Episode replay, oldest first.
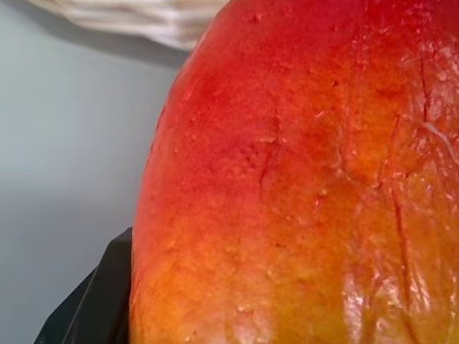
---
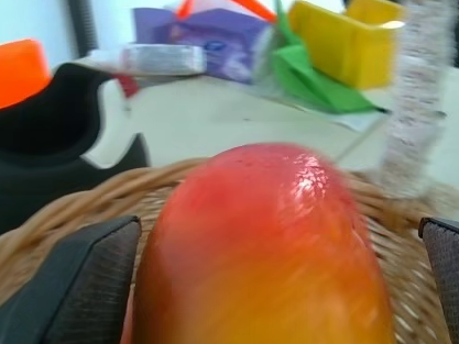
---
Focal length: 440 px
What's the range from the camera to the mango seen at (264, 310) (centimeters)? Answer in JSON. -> {"answer_cm": 7.3}
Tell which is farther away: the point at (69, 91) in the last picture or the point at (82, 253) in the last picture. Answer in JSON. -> {"answer": "point at (69, 91) in the last picture"}
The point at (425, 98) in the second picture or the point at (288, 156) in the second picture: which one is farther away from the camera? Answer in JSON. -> {"answer": "point at (425, 98) in the second picture"}
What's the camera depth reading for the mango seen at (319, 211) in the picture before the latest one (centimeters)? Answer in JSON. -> {"answer_cm": 5.4}
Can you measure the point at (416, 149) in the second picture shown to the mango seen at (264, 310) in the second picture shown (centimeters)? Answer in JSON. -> {"answer_cm": 11.4}
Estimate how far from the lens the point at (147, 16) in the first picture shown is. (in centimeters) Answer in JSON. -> {"answer_cm": 12.4}
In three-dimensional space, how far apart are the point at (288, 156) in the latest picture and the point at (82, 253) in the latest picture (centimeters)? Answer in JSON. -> {"answer_cm": 5.3}
